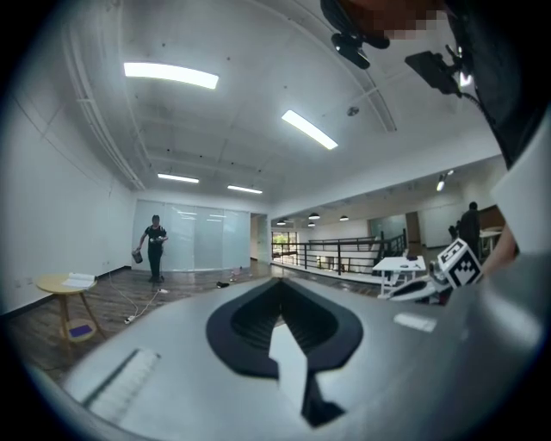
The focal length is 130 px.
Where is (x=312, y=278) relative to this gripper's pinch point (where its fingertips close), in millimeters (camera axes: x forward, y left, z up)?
(3166, -967, -1590)

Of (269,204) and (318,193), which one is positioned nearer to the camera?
(318,193)

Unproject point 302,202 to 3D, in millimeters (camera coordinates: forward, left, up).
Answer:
(4222, -848, 495)

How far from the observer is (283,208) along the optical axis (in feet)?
16.322

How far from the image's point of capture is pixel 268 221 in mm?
5492

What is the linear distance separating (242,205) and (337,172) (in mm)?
3549

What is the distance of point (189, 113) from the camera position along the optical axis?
6.343ft

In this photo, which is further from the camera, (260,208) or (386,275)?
(260,208)

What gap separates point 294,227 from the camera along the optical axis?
5293 millimetres

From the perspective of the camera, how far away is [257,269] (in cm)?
449.0

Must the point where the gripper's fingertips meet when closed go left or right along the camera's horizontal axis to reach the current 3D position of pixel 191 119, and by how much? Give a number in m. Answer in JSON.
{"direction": "left", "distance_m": 1.816}

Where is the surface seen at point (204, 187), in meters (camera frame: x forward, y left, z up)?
(4.302, 2.603, 1.102)

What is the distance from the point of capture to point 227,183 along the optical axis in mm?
4827

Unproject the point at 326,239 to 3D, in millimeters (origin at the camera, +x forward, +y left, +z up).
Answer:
(4621, -1844, -783)

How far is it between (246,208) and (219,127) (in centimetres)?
313.2

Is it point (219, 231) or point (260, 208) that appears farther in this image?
point (260, 208)

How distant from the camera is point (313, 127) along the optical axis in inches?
66.30

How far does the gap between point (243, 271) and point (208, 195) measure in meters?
2.907

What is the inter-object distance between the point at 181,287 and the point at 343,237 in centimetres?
497.2

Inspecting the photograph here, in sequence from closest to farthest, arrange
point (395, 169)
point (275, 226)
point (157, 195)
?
1. point (395, 169)
2. point (157, 195)
3. point (275, 226)

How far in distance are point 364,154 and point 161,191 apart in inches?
236.51

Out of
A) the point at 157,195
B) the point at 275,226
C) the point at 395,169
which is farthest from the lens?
the point at 275,226

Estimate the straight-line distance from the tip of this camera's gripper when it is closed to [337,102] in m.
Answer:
3.055

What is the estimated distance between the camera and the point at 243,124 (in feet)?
8.138

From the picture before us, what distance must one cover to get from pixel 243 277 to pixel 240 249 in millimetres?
1442

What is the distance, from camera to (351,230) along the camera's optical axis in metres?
4.225

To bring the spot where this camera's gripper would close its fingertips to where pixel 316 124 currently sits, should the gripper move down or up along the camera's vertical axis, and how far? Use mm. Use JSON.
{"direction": "up", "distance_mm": 2122}
